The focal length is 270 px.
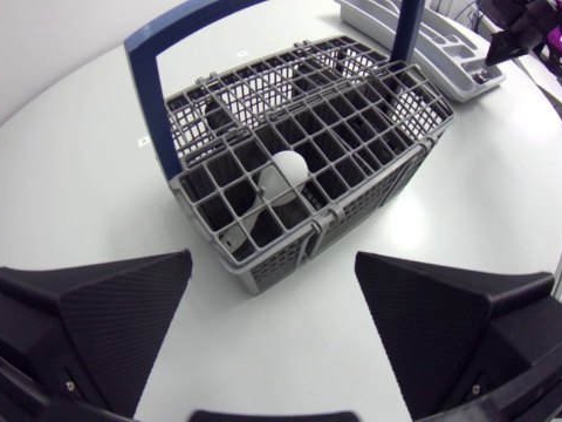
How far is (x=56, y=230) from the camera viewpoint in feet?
0.831

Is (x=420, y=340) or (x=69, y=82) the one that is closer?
(x=420, y=340)

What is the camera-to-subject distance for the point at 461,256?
0.250 m

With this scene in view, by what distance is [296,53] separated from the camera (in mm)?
216

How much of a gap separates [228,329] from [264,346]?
1.36 inches

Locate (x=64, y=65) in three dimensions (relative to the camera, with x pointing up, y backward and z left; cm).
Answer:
(33.0, -39.4, 50.7)

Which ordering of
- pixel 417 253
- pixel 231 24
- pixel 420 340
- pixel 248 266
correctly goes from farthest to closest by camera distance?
pixel 231 24 > pixel 417 253 > pixel 248 266 > pixel 420 340

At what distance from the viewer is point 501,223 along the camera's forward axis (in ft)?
0.874

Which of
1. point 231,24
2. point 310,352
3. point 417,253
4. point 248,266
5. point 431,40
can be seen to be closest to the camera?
point 248,266

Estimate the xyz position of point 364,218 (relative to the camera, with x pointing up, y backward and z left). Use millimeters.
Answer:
(-8, -258, -84)

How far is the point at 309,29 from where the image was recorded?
450 mm

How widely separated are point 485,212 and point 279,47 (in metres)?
0.427

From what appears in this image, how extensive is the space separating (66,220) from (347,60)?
1.233ft

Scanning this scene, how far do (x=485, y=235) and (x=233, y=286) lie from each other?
30.2 centimetres

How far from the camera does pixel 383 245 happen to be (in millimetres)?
257

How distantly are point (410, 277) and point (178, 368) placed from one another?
0.221 m

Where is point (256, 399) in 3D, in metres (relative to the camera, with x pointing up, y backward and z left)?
(-0.168, -0.192, 0.020)

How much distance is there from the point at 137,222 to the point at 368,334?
263 mm

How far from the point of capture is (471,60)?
1.251 feet

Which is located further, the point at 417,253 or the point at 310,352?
the point at 417,253

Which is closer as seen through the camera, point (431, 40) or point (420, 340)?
point (420, 340)

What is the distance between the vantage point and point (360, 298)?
0.769 ft

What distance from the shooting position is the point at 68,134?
0.325 meters
